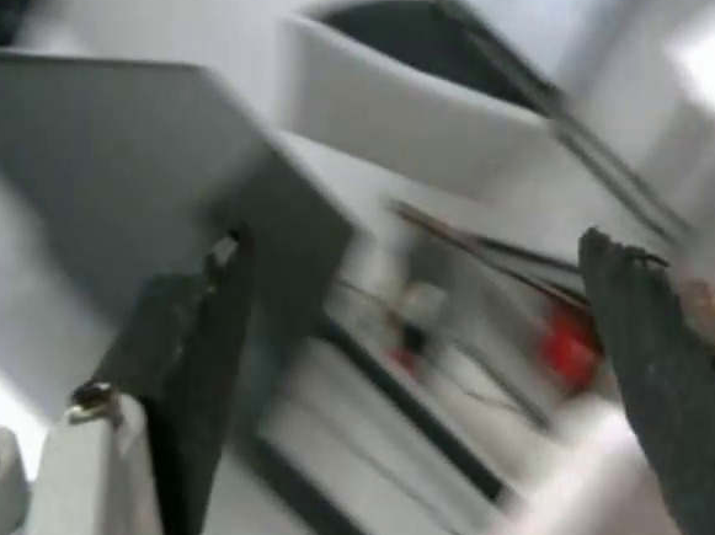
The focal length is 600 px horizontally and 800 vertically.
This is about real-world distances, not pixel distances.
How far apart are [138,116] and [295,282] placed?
1.279ft

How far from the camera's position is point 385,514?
4.350ft

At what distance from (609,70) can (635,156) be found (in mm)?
332

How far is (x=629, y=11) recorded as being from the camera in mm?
2694

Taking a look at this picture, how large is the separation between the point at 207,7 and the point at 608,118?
200.3 centimetres

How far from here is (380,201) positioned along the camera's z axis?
288.5 cm

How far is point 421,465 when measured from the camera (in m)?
1.53

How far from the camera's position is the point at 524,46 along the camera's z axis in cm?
256.1

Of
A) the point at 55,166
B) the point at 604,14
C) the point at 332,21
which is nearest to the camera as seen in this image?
the point at 55,166

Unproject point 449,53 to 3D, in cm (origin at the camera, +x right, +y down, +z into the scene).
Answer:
(25.9, -44.8, 166.8)

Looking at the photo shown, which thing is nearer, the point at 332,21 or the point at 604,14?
the point at 332,21

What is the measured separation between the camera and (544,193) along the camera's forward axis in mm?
2910

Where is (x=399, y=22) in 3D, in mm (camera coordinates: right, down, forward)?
(116, -504, 1645)

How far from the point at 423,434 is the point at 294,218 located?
0.55 meters

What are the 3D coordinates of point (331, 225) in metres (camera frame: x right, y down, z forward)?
(-0.064, -0.079, 1.518)

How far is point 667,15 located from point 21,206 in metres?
2.78

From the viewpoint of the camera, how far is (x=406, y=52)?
62.67 inches

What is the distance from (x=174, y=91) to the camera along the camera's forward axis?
1.38 meters

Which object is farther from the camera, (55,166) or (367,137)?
(367,137)

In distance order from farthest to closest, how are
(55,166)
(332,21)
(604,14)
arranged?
(604,14) → (332,21) → (55,166)

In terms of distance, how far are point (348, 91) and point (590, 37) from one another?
5.381 feet

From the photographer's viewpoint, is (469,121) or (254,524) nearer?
(254,524)

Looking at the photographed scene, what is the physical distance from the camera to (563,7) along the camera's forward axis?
2.53 m
